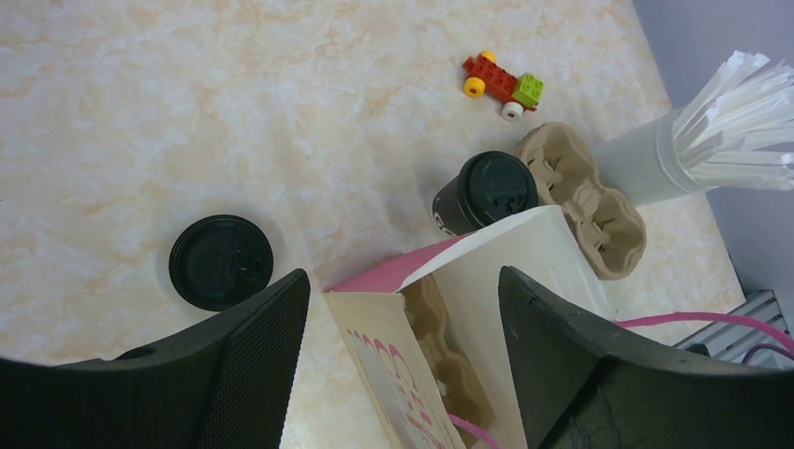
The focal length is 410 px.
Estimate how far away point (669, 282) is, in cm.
63.2
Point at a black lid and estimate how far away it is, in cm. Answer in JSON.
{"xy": [222, 253], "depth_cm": 39.7}
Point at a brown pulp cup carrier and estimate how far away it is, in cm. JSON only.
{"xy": [605, 220], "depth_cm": 54.5}
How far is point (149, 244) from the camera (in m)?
0.394
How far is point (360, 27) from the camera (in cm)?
51.9
